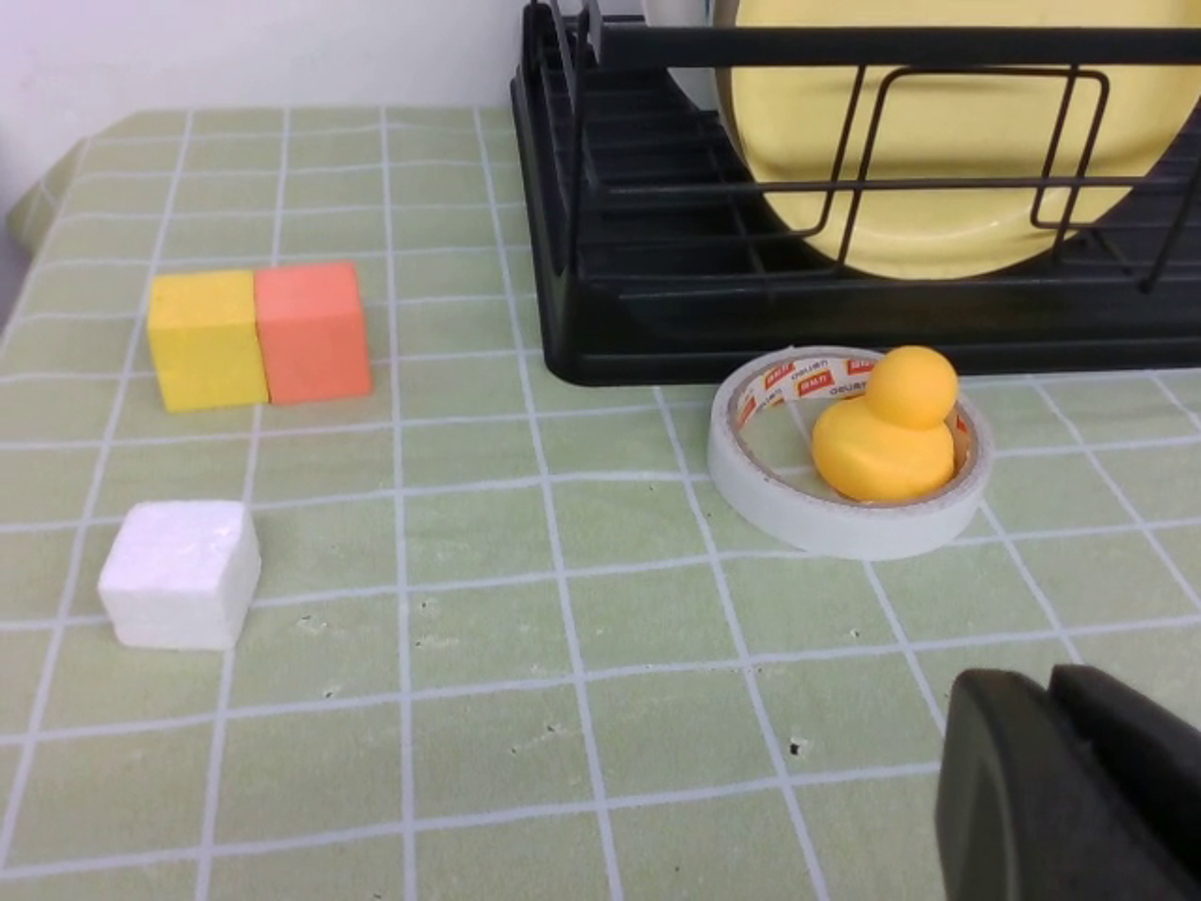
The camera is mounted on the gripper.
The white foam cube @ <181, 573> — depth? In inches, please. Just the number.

12.7

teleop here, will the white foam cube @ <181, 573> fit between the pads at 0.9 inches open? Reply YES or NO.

NO

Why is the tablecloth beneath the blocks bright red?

It is green with pale lines, not red.

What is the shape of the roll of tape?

The roll of tape is ring-shaped.

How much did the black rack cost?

The price of the black rack cannot be determined from the photo.

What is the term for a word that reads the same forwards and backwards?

A palindrome.

